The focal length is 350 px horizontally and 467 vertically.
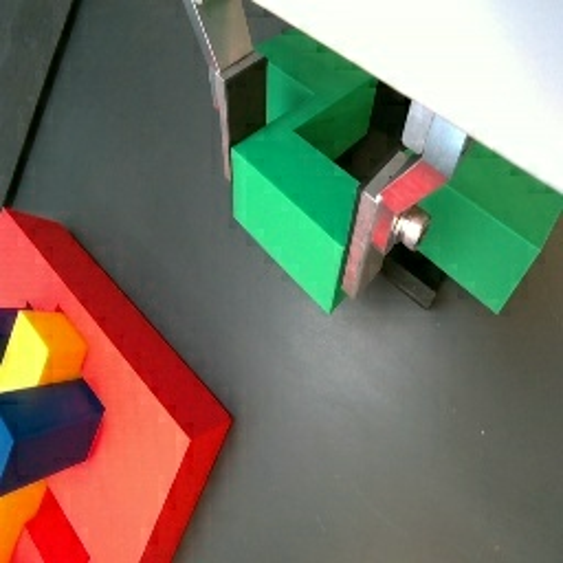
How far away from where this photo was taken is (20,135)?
35.4cm

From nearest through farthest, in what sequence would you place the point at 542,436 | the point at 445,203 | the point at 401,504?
the point at 445,203
the point at 542,436
the point at 401,504

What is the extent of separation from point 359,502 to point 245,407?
8.9cm

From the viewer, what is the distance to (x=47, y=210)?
34.7cm

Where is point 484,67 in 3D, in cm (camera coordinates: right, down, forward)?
(3.7, -2.9, 6.0)

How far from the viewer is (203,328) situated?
0.870 ft

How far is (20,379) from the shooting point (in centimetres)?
22.0

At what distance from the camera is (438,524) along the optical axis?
195 millimetres

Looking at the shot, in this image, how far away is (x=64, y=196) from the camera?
33.8 cm

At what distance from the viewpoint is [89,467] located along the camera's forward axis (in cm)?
23.2

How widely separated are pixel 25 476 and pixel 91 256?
162mm

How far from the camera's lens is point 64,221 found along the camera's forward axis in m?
0.34

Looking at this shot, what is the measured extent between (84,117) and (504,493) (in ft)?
1.32

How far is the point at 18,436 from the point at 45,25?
0.31 meters

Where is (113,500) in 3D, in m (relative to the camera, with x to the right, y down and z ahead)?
(-0.105, 0.105, 0.221)

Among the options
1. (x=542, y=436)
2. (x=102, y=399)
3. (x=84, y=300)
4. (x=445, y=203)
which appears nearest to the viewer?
(x=445, y=203)

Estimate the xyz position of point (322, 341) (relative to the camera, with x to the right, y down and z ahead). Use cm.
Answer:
(3.1, 2.9, 22.9)

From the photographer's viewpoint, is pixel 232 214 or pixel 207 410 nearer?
pixel 207 410

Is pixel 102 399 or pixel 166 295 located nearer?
pixel 102 399

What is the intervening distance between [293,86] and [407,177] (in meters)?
0.11

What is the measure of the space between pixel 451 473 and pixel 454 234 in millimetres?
106

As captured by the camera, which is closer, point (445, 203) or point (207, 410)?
point (445, 203)

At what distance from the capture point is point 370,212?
112 mm
